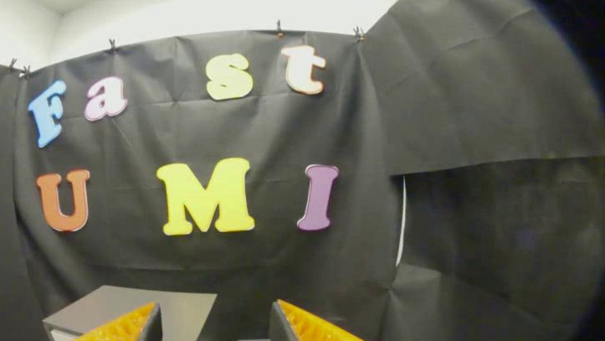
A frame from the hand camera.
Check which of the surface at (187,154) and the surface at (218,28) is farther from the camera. The surface at (218,28), I'd say.
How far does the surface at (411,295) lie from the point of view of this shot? The surface at (411,295) sits about 36.2 inches away.
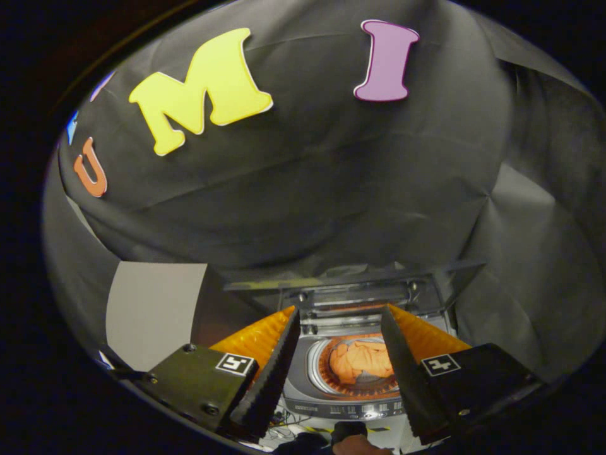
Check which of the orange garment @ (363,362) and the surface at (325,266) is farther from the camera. The surface at (325,266), I'd say.
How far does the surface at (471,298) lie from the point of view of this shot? The surface at (471,298) sits about 22.6 inches away.
